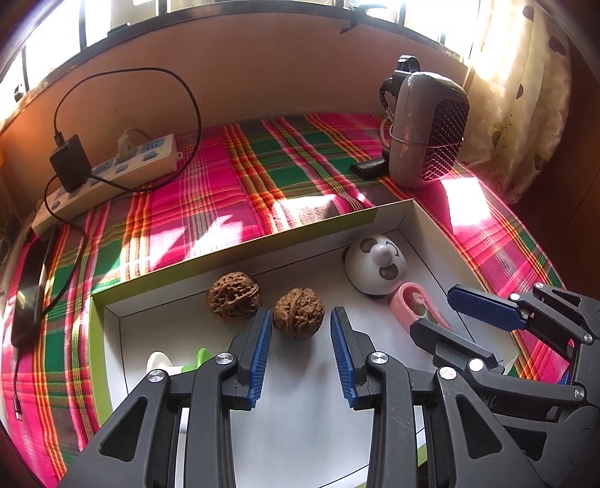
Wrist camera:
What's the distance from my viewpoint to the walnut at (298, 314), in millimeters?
About 117 mm
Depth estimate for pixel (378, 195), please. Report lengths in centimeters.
About 22.1 cm
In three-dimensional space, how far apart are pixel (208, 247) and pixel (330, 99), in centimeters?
About 35.6 cm
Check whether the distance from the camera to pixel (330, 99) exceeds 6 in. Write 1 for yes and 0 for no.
1
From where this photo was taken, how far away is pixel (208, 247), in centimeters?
About 16.8 cm
